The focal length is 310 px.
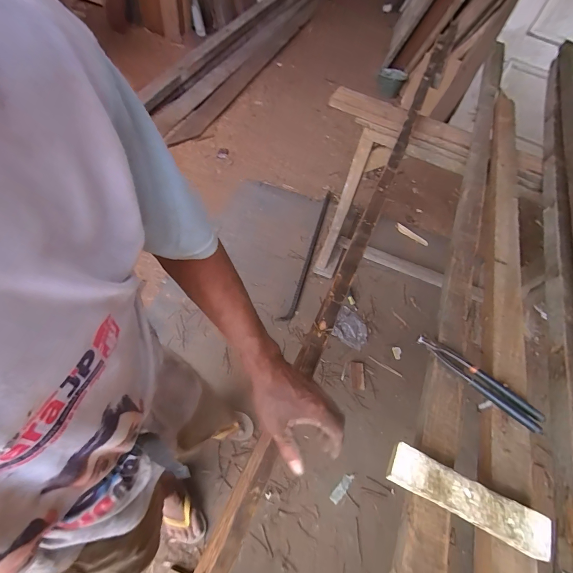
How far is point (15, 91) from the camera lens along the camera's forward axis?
0.15 meters

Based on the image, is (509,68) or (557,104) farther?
(509,68)

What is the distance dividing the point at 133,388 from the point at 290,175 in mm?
1793

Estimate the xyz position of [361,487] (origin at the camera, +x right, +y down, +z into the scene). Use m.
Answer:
(0.266, 0.703, 1.103)

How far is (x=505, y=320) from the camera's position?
23.15 inches

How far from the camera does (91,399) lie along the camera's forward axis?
0.24 m

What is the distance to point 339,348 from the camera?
1.37 meters

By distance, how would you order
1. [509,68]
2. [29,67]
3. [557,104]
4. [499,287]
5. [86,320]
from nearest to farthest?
1. [29,67]
2. [86,320]
3. [499,287]
4. [557,104]
5. [509,68]

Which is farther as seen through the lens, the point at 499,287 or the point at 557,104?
the point at 557,104

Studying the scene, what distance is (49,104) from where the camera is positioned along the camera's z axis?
15.7cm

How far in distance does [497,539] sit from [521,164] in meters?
0.90

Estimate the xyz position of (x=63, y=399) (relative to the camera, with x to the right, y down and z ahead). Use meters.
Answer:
(-0.143, 0.073, 0.209)

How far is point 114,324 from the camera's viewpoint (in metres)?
0.24

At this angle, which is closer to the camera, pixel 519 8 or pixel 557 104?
pixel 557 104

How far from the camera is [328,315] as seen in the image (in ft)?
1.84

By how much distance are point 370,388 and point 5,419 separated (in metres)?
1.26

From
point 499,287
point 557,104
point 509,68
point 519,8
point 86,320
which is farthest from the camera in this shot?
point 509,68

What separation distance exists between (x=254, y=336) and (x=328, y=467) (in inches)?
37.57

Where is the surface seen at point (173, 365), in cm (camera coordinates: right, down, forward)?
(-17.6, 12.5, 50.6)

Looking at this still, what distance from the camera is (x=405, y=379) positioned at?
128.9cm

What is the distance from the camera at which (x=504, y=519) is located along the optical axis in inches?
15.18

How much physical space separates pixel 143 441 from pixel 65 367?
0.24 m

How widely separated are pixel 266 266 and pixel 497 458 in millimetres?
1253
